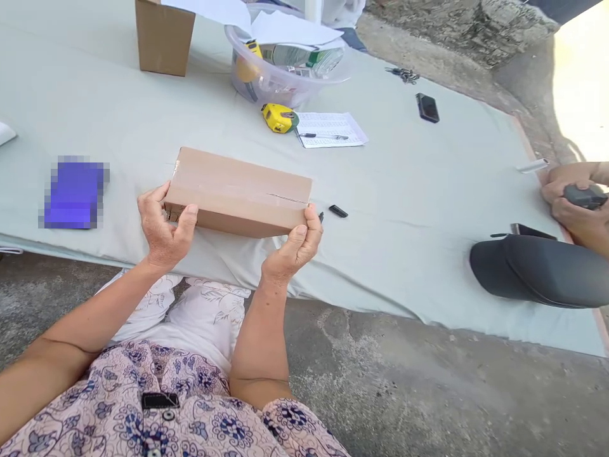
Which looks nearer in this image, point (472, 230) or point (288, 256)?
point (288, 256)

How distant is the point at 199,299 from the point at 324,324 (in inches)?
32.73

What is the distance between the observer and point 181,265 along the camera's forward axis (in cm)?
33.0

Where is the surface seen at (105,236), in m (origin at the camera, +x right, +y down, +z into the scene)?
(-0.319, 0.019, 0.247)

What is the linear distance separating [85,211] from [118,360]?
11.85 inches

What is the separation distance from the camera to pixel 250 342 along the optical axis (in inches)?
11.90

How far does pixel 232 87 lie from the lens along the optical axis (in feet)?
1.665

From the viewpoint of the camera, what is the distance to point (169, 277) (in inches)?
12.55

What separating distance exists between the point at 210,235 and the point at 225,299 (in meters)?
0.165

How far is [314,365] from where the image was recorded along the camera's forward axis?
37.81 inches

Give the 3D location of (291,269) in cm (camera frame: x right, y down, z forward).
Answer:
(-1.7, 7.6, 30.7)

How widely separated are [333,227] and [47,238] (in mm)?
587

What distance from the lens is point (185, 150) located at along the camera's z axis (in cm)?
23.7

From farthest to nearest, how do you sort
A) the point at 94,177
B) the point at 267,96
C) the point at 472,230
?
the point at 472,230 > the point at 267,96 > the point at 94,177

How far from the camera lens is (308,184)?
1.127ft

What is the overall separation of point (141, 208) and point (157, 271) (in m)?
0.115

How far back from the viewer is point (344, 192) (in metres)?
0.618

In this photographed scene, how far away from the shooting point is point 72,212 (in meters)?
0.227

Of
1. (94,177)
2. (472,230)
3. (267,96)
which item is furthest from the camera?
(472,230)

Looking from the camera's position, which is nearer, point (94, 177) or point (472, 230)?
point (94, 177)

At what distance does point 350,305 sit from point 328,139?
0.551 meters

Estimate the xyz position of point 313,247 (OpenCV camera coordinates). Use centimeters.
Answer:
(1.1, 3.5, 31.9)

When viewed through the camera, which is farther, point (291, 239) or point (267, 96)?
point (267, 96)
